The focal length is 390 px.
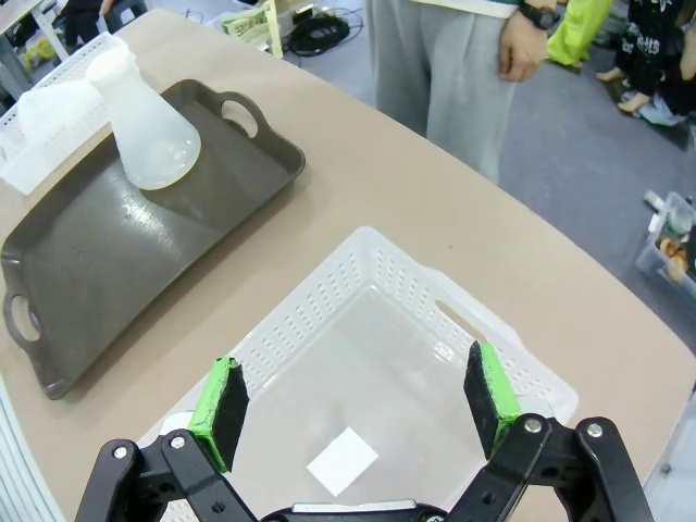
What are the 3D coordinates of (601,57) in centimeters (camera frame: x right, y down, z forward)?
(147.4, -124.6, 173.7)

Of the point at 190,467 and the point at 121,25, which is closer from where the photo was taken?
the point at 190,467

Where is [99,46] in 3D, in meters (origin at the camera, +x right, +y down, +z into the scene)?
(-0.473, -0.423, 0.554)

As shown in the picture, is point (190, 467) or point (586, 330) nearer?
point (190, 467)

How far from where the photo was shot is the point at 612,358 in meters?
0.315

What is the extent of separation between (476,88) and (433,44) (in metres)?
0.113

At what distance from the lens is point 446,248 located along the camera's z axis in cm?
38.0

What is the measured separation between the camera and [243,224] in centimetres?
40.2

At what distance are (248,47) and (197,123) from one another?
7.41 inches

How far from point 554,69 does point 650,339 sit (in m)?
1.942

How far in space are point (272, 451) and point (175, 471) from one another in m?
0.261

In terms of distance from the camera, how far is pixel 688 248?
1.144 metres

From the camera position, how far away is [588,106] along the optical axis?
1.566 meters

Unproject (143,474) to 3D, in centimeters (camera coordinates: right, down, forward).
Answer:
(-5.1, 5.1, 8.0)

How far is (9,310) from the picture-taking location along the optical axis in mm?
357

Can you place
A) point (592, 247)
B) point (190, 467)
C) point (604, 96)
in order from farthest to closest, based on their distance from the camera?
1. point (604, 96)
2. point (592, 247)
3. point (190, 467)

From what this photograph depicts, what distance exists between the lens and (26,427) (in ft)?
1.075

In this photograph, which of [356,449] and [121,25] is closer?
[356,449]

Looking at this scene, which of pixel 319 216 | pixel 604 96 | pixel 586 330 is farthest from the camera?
pixel 604 96

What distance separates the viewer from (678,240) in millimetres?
1182

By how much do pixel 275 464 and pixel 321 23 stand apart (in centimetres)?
228.5

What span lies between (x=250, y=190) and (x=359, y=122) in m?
0.157

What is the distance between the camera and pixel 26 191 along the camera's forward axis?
0.472 meters
